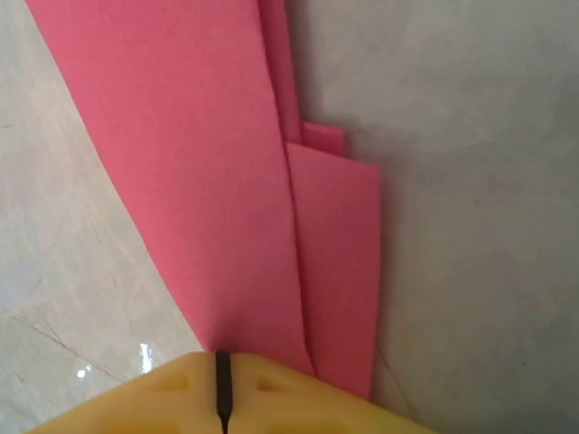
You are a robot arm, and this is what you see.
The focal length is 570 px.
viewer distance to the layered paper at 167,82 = 3.0 in
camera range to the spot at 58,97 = 3.8 in
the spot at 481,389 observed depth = 2.7 in
